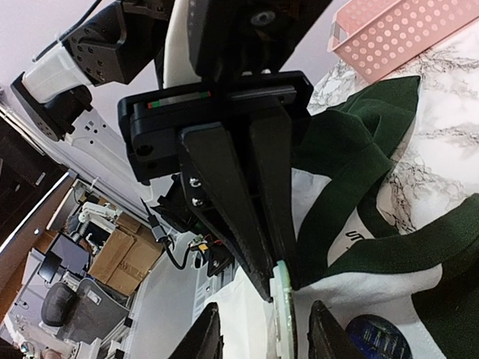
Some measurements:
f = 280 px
In 3D, how far are the fingertips from the pink basket at pixel (401,15)? -> About 363 millimeters
